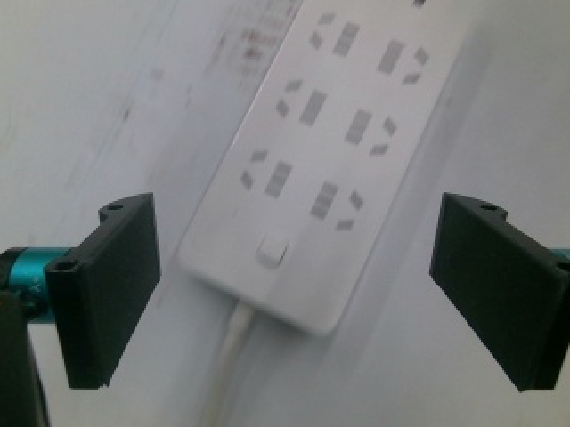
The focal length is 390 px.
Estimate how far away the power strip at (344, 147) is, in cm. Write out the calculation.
Physical size ≈ 8.4 cm
Opposite edges: (254, 103), (401, 175)
Size in pixels = √((401 − 254)² + (175 − 103)²) = 164 px
Distance from the camera = focal length × physical size ÷ size in pixels = 390 × 8.4 ÷ 164 = 20.0 cm
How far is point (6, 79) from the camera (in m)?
0.247
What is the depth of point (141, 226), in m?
0.099
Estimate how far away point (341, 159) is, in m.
0.195
